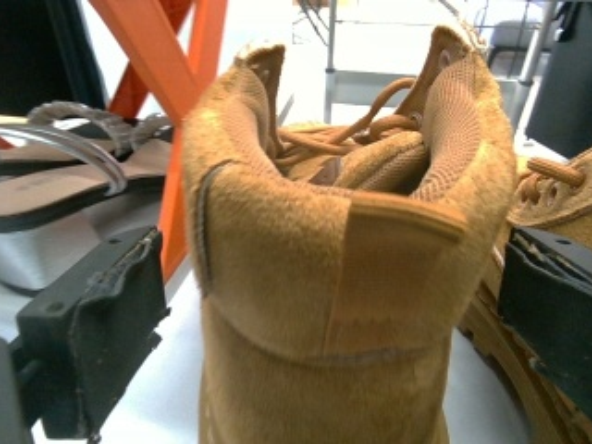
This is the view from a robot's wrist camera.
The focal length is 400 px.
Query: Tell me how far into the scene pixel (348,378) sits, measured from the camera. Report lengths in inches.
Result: 3 inches.
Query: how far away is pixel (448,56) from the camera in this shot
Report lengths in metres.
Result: 0.13 metres.
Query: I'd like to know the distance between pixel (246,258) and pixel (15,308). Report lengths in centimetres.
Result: 20 centimetres.
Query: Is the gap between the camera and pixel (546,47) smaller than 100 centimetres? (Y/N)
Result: N.
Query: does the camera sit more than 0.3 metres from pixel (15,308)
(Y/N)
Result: N.
